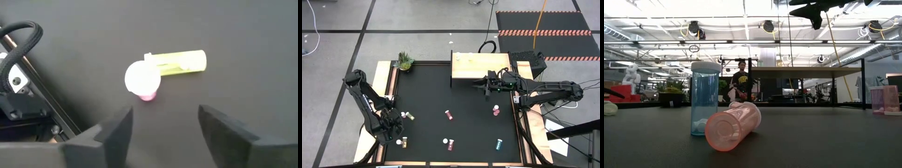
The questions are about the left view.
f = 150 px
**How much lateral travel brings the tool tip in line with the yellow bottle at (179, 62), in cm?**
2.1 centimetres to the right

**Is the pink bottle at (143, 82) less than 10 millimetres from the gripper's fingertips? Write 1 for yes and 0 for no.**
0

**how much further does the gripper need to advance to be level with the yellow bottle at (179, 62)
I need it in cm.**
6.4 centimetres

